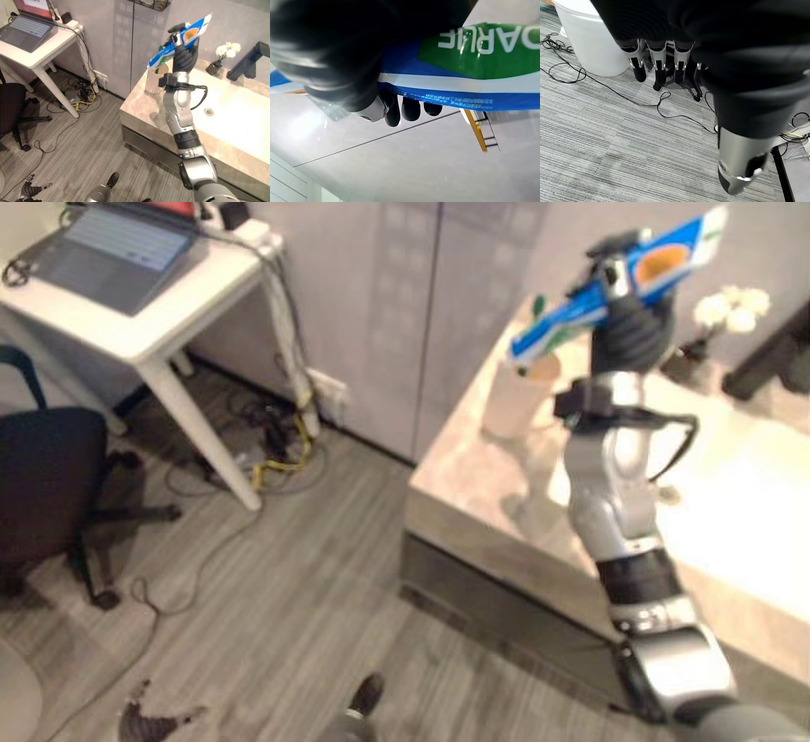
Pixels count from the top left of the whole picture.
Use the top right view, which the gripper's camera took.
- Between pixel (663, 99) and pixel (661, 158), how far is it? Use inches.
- My estimate is 15.3 in.
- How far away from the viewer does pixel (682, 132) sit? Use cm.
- 79.2 cm, roughly.
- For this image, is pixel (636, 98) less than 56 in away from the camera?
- yes
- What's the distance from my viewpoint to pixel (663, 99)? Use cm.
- 89.1 cm, roughly.
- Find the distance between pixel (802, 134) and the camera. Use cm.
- 84.0 cm.
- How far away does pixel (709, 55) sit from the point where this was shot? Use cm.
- I'd estimate 6.3 cm.
